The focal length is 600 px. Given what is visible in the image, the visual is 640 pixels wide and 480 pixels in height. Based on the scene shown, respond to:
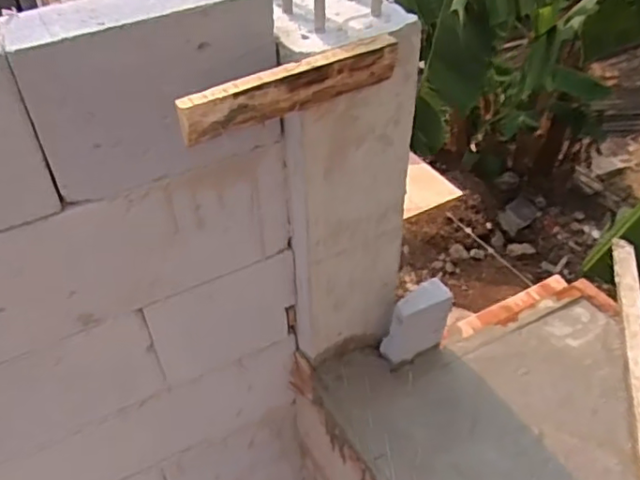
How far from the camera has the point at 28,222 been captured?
0.687m

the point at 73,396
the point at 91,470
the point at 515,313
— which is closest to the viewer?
the point at 73,396

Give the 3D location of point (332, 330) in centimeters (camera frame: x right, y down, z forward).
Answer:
(2.0, 15.3, 102.9)

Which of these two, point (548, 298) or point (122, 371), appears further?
point (548, 298)

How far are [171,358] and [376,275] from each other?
35.9 cm

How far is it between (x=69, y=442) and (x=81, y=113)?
56.5cm

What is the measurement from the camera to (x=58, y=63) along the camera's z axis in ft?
2.002

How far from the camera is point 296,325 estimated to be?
1065mm

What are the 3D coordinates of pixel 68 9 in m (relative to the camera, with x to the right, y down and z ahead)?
(-0.282, -0.258, 0.664)

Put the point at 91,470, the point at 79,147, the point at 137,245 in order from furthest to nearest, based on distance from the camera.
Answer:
the point at 91,470, the point at 137,245, the point at 79,147

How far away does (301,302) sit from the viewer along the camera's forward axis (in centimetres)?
103.0

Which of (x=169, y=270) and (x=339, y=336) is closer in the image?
(x=169, y=270)

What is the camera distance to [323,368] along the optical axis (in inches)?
41.38

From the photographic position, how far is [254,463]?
127.9cm

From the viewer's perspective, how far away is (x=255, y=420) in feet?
3.883

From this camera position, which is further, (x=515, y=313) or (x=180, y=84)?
(x=515, y=313)

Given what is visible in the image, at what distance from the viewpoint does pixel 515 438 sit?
982mm

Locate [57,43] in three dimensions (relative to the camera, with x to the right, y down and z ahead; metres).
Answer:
(-0.265, -0.199, 0.598)

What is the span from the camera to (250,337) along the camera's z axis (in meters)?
0.995

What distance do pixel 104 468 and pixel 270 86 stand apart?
73.7cm

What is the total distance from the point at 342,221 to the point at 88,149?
36.3 centimetres

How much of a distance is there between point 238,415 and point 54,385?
382 millimetres

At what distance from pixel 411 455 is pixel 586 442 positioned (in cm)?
27.1
